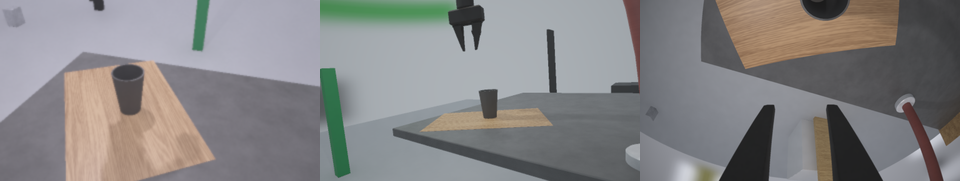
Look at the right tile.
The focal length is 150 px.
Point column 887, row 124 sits 197cm from the camera.
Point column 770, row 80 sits 40cm from the camera.
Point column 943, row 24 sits 26cm from the camera.
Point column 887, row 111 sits 52cm from the camera.
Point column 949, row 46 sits 30cm from the camera.
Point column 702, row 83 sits 136cm from the camera.
